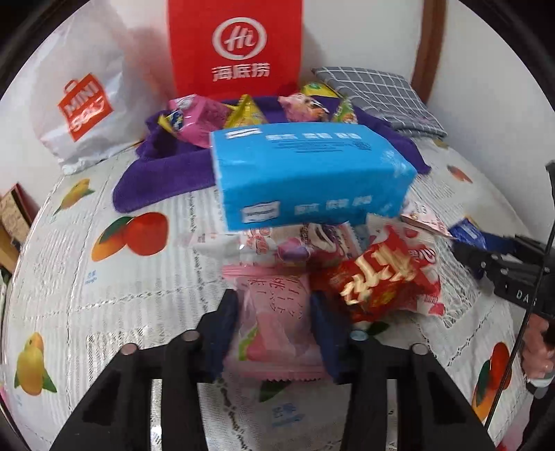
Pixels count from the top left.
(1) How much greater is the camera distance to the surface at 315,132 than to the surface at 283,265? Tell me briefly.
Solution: Close to 3.1 centimeters.
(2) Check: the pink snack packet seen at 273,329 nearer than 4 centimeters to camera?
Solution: No
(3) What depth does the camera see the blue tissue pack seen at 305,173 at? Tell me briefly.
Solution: 11.9 centimeters or so.
